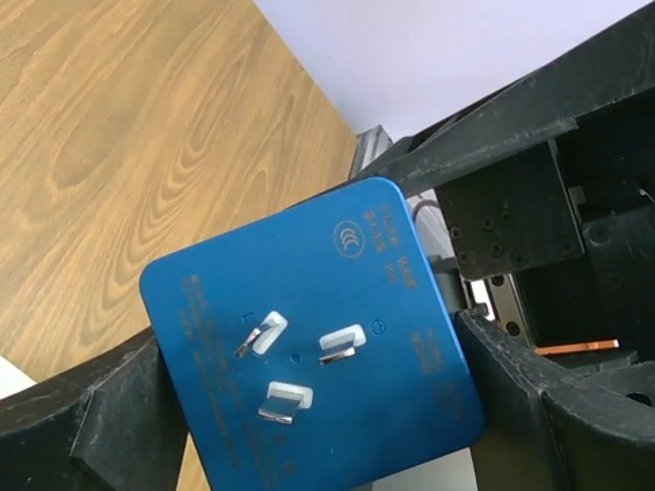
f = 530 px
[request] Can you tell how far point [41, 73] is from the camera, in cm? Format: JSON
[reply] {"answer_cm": 38.1}
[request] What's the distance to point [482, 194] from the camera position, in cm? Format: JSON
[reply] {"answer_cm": 18.6}
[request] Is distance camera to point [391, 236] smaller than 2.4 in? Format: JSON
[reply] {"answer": false}
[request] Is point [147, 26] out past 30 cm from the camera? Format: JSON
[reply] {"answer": true}
